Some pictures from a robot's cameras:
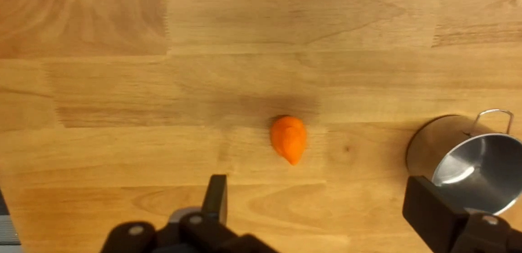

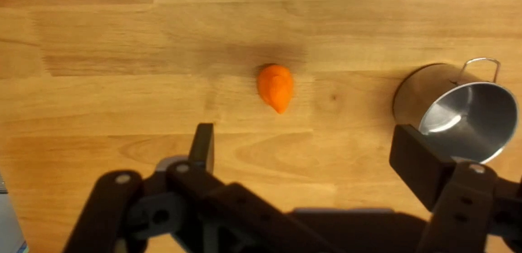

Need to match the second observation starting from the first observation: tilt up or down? down
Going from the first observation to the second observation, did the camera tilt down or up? down
